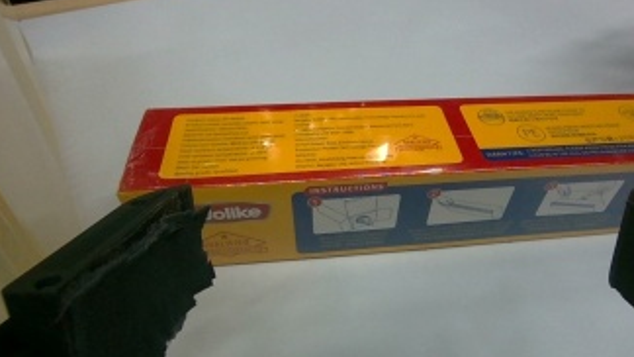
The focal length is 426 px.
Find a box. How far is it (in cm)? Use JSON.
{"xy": [460, 163], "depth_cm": 17.9}
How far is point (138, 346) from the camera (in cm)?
6.9
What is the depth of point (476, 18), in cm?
42.0
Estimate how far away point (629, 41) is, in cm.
40.1
